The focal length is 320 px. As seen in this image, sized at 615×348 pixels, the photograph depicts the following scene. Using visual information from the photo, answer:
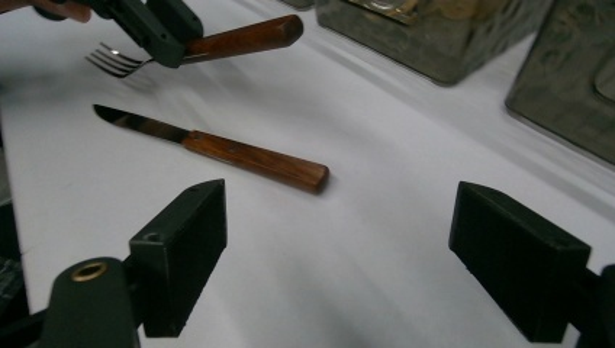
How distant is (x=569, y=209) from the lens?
0.485 ft

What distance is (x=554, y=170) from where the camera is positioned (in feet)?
0.53

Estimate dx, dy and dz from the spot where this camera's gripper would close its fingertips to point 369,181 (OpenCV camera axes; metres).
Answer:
(0.025, -0.002, 0.059)

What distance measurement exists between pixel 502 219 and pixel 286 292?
9.4cm

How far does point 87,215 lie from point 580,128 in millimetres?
274

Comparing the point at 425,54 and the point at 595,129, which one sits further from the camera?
the point at 425,54

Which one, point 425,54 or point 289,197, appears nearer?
point 289,197

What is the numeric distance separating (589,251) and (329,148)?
0.14 metres

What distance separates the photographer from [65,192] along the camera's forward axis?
196 millimetres

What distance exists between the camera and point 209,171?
191mm

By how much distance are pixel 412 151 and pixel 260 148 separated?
8.8cm

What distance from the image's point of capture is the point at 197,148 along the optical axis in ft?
0.64

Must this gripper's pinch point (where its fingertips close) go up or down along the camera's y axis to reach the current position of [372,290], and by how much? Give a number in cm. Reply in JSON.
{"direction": "down", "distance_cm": 4.4}

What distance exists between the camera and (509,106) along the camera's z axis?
188mm

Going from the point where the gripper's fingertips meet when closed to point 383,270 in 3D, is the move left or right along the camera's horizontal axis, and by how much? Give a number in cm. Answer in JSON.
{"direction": "right", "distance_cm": 2.5}

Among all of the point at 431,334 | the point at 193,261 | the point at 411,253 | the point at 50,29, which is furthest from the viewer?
the point at 50,29

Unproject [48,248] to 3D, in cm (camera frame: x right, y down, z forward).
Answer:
(-14.1, 4.1, 17.1)

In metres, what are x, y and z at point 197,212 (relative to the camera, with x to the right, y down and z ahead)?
(-0.026, 0.009, 0.074)

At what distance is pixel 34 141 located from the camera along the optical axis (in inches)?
9.18

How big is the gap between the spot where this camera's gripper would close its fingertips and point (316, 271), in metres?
0.05

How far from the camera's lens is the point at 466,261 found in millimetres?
91

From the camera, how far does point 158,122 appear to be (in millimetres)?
218

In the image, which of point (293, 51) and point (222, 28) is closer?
point (293, 51)

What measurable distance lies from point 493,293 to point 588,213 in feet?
0.35

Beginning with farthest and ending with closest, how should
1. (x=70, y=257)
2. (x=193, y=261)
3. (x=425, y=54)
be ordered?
(x=425, y=54), (x=70, y=257), (x=193, y=261)

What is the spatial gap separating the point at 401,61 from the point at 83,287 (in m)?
0.23

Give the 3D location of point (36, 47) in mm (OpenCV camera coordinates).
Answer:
(-289, -136, 335)
